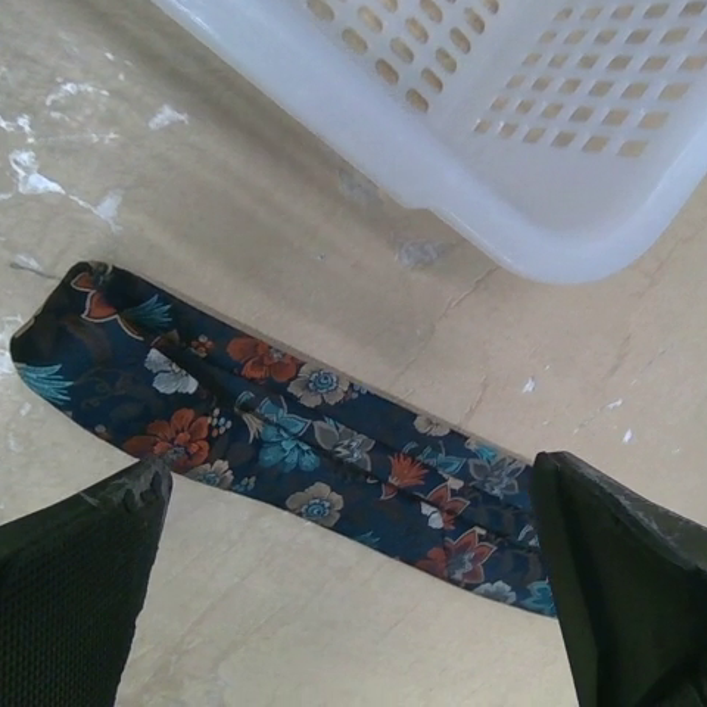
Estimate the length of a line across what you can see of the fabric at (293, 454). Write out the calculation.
Actual size ~ 6.0 cm
Endpoints: (270, 504), (333, 370)
Size in pixels = sqrt((333 - 270)**2 + (504 - 370)**2) = 148 px
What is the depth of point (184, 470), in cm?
22.6
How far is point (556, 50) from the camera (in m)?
0.227
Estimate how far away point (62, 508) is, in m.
0.108
